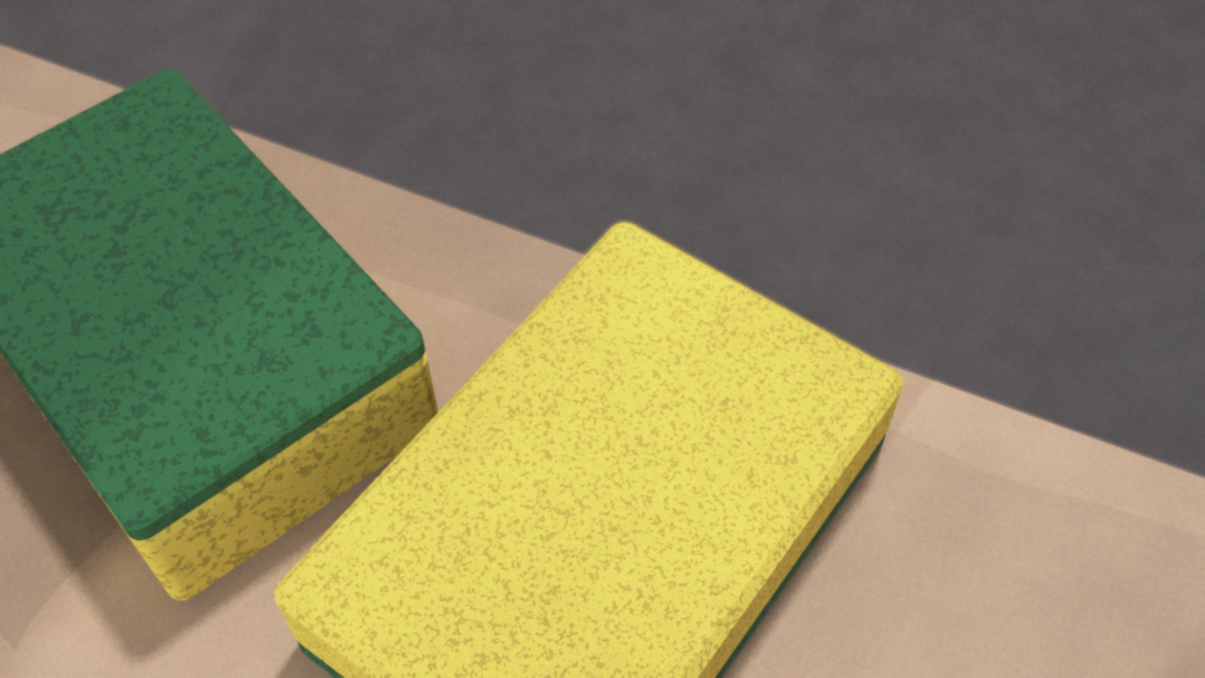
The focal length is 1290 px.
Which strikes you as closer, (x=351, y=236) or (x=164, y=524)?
(x=164, y=524)

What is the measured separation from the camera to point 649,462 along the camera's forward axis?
0.791 ft

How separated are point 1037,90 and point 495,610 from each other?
1.40 metres

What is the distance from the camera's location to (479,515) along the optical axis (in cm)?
23.5

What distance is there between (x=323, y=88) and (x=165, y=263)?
1.28 metres

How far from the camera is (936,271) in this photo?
1.33m

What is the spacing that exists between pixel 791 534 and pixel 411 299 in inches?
4.27

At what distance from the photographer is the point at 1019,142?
4.704 ft

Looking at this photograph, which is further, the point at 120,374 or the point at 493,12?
the point at 493,12

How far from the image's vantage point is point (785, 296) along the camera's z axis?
1.31 meters

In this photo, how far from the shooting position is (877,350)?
1276mm

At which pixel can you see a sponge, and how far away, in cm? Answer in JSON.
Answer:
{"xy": [602, 487], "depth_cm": 23.8}

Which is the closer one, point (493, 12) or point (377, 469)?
point (377, 469)

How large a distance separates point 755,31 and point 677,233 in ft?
1.07

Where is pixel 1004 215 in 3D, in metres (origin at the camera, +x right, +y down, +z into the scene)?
(0.427, -0.132, 1.375)

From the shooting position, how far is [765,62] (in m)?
1.51

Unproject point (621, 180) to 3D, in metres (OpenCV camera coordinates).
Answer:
(0.021, -0.172, 1.405)

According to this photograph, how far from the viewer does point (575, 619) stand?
0.734 ft
